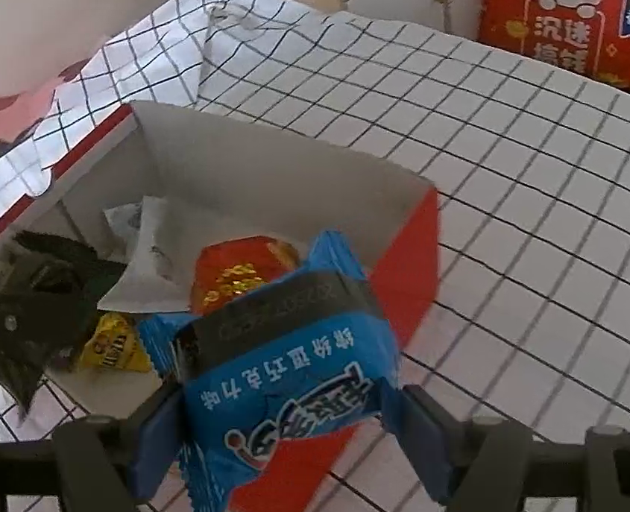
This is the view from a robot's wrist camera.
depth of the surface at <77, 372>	0.394 m
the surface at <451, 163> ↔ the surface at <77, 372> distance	0.354 m
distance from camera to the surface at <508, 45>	0.976 m
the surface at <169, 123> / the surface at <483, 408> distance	0.315 m
